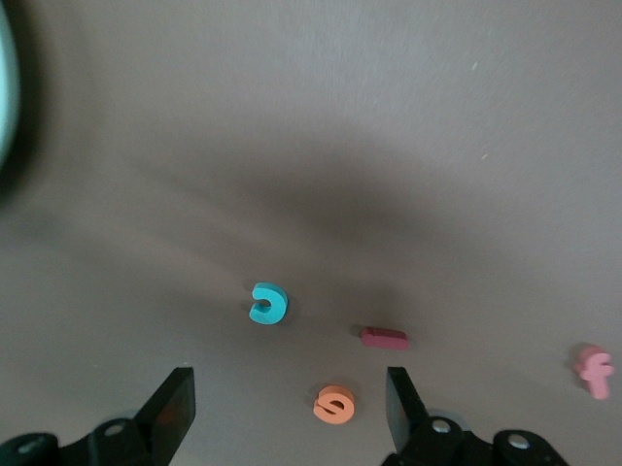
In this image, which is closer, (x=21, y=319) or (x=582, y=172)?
(x=582, y=172)

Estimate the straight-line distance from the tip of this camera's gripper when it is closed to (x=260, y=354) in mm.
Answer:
83

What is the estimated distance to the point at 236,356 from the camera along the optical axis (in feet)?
0.804

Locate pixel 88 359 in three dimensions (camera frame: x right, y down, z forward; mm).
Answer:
(-154, 84, 256)

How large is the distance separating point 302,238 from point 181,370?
0.097 meters

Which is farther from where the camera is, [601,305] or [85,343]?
[85,343]

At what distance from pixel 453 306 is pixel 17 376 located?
0.303 metres

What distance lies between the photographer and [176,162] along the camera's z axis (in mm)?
207

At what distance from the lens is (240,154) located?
20.3 cm

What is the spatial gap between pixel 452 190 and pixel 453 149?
2.2 cm

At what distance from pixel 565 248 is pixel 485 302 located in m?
0.051

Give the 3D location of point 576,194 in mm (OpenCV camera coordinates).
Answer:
(137, -22, 195)

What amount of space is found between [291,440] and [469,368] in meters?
0.133

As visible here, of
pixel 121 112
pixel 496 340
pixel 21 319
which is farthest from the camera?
pixel 21 319

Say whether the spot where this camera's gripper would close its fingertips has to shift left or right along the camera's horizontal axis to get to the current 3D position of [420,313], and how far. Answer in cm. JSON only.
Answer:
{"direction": "right", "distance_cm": 7.4}

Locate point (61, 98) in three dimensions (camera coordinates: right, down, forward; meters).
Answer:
(-0.135, -0.074, 0.200)

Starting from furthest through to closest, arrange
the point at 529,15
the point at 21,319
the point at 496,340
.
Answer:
the point at 21,319, the point at 496,340, the point at 529,15

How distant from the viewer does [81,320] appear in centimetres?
24.6

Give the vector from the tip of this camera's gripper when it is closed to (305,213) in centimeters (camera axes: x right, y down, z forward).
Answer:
(0.6, -7.6, 4.6)

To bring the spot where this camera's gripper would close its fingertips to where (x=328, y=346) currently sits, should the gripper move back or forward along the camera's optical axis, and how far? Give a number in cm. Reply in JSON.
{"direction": "forward", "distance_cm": 7.2}

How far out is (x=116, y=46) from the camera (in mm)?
190

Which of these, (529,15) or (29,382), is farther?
(29,382)

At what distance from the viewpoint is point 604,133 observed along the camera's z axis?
0.184 metres

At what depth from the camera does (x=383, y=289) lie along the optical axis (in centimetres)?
22.1

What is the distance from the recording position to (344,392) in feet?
0.801

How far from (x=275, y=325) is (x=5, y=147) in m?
0.171

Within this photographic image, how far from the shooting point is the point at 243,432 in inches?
10.47
